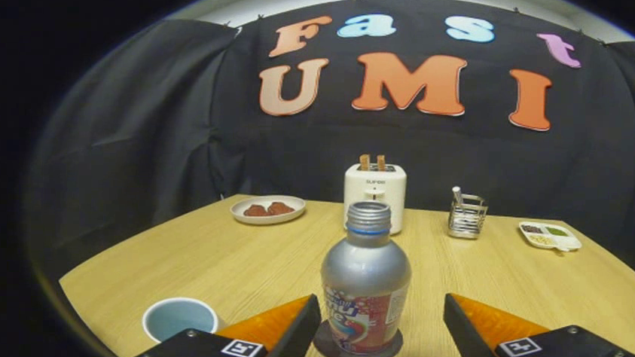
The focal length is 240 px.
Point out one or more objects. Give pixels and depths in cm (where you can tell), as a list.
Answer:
- light blue cup (179, 317)
- wire utensil holder (468, 215)
- white toaster (375, 193)
- small divided dish (550, 234): 37.4 cm
- dark round coaster (395, 349): 17.7 cm
- silver bottle (365, 283): 14.2 cm

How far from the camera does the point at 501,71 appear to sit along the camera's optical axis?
559 mm

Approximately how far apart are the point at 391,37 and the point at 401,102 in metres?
0.318

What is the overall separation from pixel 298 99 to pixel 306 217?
1.834 feet

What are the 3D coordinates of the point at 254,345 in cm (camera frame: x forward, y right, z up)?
(7.4, -3.1, -7.4)

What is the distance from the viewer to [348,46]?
813 millimetres

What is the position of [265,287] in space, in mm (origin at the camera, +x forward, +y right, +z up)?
(330, -88, -183)

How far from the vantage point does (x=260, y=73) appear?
1.029 metres

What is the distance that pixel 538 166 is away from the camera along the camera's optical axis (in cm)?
53.8

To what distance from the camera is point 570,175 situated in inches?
18.46

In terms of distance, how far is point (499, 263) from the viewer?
1.085 ft

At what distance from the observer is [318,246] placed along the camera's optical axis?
478 mm

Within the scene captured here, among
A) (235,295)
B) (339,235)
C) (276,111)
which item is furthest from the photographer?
(276,111)

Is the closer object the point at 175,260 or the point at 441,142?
the point at 175,260

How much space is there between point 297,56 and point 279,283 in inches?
38.56

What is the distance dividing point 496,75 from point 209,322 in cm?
95.9

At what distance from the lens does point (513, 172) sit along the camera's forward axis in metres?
0.590

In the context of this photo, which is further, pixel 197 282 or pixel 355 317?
pixel 197 282
